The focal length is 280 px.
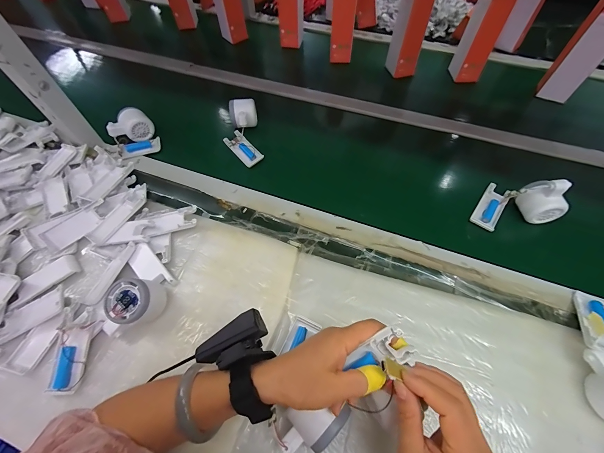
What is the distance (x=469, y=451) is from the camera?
207mm

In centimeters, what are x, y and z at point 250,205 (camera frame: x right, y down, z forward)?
(-9.4, -3.8, 50.9)

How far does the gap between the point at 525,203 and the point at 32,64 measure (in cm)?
86.8

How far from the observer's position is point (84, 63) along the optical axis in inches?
43.35

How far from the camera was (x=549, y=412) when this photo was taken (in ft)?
1.112

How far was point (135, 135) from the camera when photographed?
584mm

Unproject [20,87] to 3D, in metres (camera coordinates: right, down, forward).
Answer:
(-0.479, -0.237, 0.470)

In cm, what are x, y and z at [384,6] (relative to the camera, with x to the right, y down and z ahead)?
(26.3, -70.3, 88.0)

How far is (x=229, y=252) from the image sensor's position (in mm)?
445

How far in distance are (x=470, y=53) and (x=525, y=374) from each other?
26.86 inches

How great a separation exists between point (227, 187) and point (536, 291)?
1.752 feet

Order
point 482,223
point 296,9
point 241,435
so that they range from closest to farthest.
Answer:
1. point 241,435
2. point 482,223
3. point 296,9

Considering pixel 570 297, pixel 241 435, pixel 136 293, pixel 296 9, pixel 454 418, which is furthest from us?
pixel 296 9

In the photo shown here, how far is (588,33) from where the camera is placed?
561 millimetres

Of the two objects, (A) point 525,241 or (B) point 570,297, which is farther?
(A) point 525,241

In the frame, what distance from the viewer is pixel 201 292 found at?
1.360ft

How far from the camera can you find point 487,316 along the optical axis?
1.283 ft

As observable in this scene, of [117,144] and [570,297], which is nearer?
[570,297]

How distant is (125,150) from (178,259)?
0.301 meters

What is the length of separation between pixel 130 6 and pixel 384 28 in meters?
0.894

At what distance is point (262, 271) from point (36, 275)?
351 mm

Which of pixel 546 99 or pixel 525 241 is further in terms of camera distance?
pixel 546 99

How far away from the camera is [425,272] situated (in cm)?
43.4
